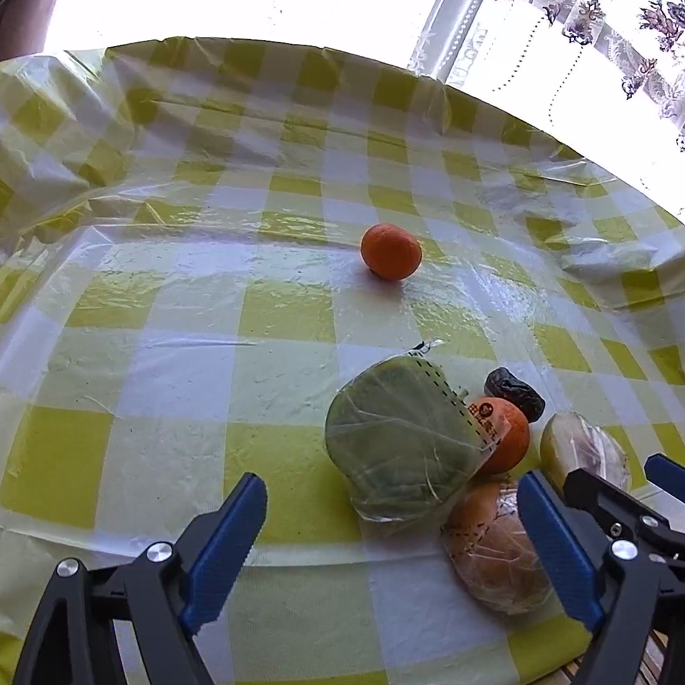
- the lone orange located at column 391, row 251 real width (mm): 47
- the wrapped orange-brown fruit located at column 492, row 557 → the green wrapped fruit located at column 403, row 442 length (mm): 59
- the green wrapped fruit located at column 403, row 442 vs the lone orange located at column 391, row 251 nearer: green wrapped fruit
